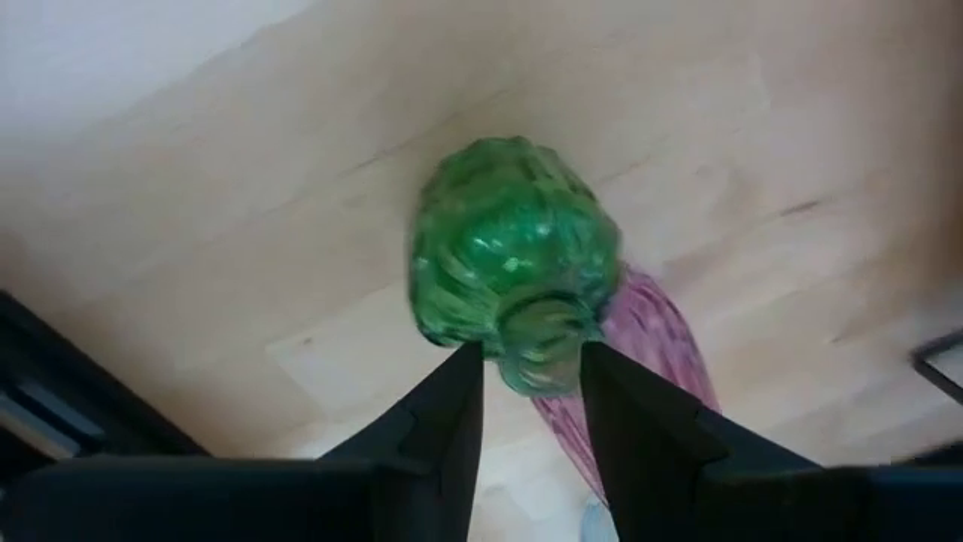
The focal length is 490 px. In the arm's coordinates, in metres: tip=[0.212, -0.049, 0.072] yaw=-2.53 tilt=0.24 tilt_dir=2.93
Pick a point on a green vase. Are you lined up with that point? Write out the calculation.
Green vase: at (515, 261)
Spot straight below the gripper: (516, 321)
Offset right in the image ≈ 0.002 m
Offset up in the image ≈ 0.012 m
Image right, in the arm's axes = (cos(yaw), sin(yaw)) = (cos(-2.53), sin(-2.53)) = (-0.819, -0.574)
Image up, in the arm's axes = (-sin(yaw), cos(yaw)) = (0.574, -0.819)
Move = offset right × image right + offset up × image up = 0.002 × (-0.819, -0.574) + 0.012 × (0.574, -0.819) = (0.005, -0.011) m
Target = tip + move = (0.212, -0.049) + (0.005, -0.011) = (0.217, -0.060) m
Length of the move = √(0.005² + (-0.011)²) = 0.012 m
Lined up (within 0.02 m)? 0.012 < 0.02, so yes
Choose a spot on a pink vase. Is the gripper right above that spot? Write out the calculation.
Pink vase: at (640, 339)
Spot straight below the gripper: (516, 321)
Offset right in the image ≈ 0.052 m
Offset up in the image ≈ -0.034 m
Image right, in the arm's axes = (cos(yaw), sin(yaw)) = (cos(-2.53), sin(-2.53)) = (-0.819, -0.574)
Image up, in the arm's axes = (-sin(yaw), cos(yaw)) = (0.574, -0.819)
Move = offset right × image right + offset up × image up = 0.052 × (-0.819, -0.574) + (-0.034) × (0.574, -0.819) = (-0.062, -0.002) m
Target = tip + move = (0.212, -0.049) + (-0.062, -0.002) = (0.150, -0.051) m
Length of the move = √((-0.062)² + (-0.002)²) = 0.062 m
Lined up (within 0.02 m)? 0.062 ≥ 0.02, so no
